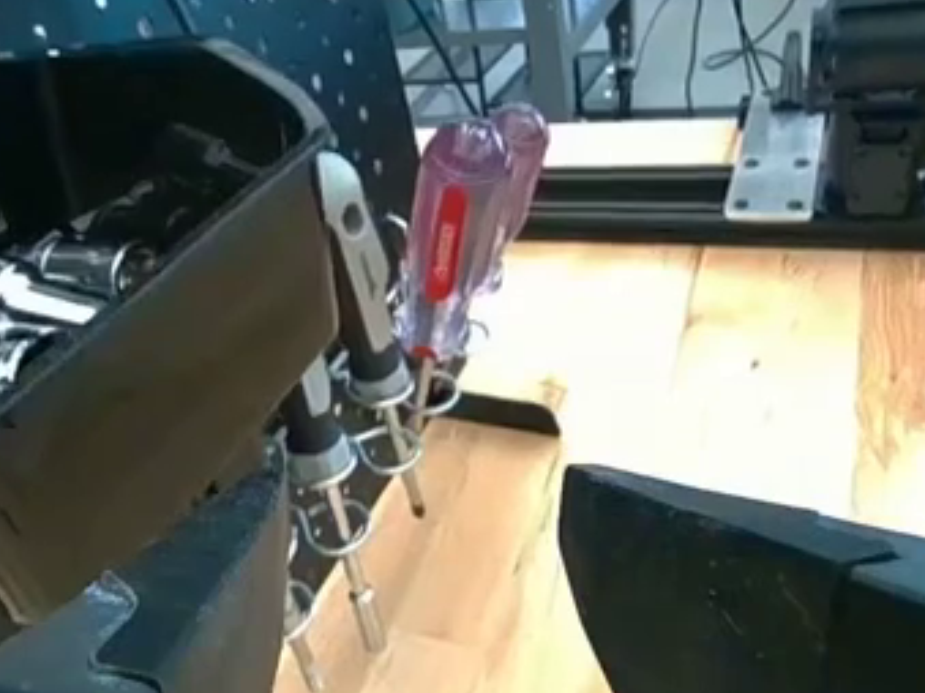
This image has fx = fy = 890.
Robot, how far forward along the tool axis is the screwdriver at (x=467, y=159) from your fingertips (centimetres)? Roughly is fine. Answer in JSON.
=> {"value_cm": 17}
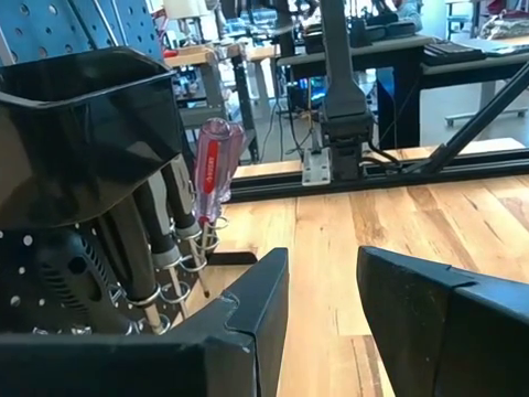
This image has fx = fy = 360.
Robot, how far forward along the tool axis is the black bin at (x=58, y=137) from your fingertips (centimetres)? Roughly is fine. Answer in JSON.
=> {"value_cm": 1}
